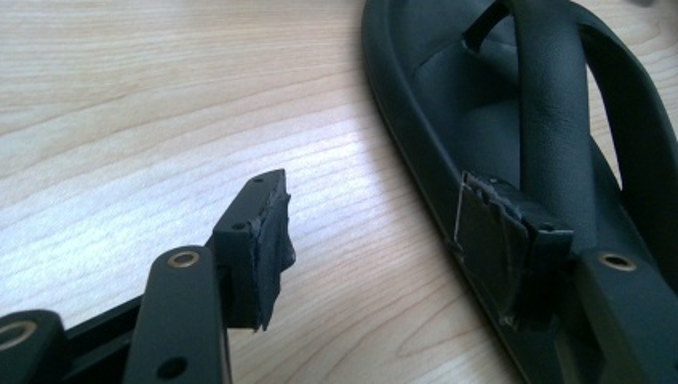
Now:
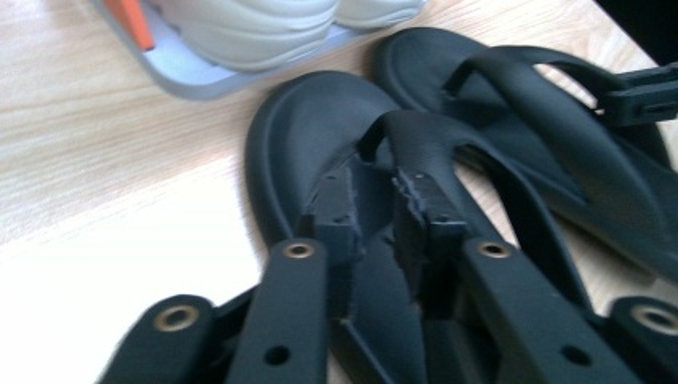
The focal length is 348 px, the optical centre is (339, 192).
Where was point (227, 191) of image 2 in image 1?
[340, 46]
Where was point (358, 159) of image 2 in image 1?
[464, 45]
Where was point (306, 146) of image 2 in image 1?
[419, 20]
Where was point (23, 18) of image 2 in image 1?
out of view
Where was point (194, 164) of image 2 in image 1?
[314, 16]
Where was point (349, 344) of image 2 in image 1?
[443, 180]
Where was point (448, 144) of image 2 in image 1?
[572, 17]
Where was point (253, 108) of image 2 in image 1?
out of view
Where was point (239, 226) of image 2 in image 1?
[347, 76]
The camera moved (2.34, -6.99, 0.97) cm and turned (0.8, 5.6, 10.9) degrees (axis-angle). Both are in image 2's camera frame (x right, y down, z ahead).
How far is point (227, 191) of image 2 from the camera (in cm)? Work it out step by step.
Same point in image 1: (340, 46)
Lens distortion: small
Without the rotation = (340, 46) rotated by (-0.8, -5.6, -10.9) degrees = (279, 56)
Shift in y = 56 − 191 = -135 px
Pixels from centre = 56 − 192 = -136 px
Depth = (focal length × move down − pixels from centre × move ahead) / shift = (348 × (-6.99) − (-136) × 0.97) / (-135) = (-2432.52 − (-131.92)) / (-135) = -2300.6 / (-135) = 17.0 cm
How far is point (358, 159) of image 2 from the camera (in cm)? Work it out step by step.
Same point in image 1: (464, 45)
Lens distortion: small
Without the rotation = (464, 45) rotated by (-0.8, -5.6, -10.9) degrees = (398, 37)
Shift in y = 37 − 159 = -122 px
Pixels from centre = 37 − 192 = -155 px
Depth = (focal length × move down − pixels from centre × move ahead) / shift = (348 × (-6.99) − (-155) × 0.97) / (-122) = (-2432.52 − (-150.35)) / (-122) = -2282.17 / (-122) = 18.7 cm
